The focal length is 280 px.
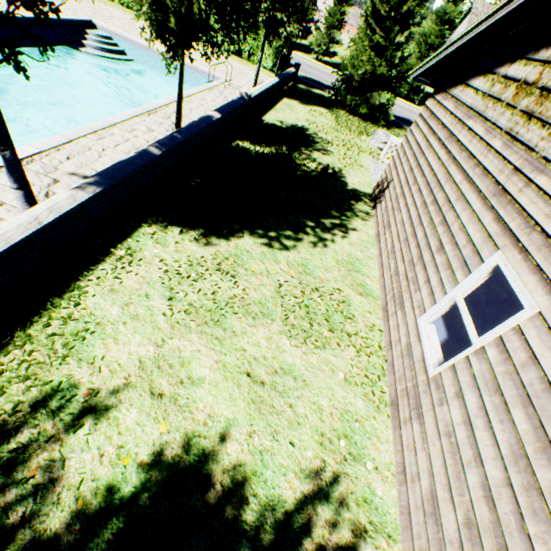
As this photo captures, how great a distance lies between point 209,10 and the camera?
7.14 m

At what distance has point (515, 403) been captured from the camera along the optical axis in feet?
8.63

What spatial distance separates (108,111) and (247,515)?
1522cm

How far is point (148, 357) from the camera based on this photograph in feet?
12.5

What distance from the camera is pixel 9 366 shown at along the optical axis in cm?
322

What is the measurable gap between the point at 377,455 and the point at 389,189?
23.6 ft

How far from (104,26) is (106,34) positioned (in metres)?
0.32

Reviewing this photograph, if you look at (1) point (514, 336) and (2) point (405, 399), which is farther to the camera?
(2) point (405, 399)

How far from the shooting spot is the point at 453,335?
6.16 m

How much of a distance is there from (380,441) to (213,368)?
263 cm

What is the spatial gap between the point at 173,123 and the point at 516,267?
9.87m

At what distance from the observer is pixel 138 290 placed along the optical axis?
14.6 feet

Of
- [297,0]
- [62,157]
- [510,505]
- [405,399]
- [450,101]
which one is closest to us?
[510,505]

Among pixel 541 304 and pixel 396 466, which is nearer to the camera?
pixel 541 304

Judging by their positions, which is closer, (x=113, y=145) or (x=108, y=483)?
(x=108, y=483)

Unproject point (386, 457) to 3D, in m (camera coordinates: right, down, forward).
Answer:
(1.53, 2.52, 3.81)

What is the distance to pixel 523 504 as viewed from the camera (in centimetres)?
227

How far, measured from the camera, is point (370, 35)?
50.1 ft

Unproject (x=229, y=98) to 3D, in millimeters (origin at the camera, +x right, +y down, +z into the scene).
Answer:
(-2142, -8228, 12812)

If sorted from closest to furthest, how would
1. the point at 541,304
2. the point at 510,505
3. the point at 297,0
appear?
the point at 510,505
the point at 541,304
the point at 297,0

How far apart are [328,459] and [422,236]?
14.2 feet

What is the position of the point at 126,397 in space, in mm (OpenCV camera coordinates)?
(-1830, 1501, 3395)

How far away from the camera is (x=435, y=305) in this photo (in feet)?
14.1
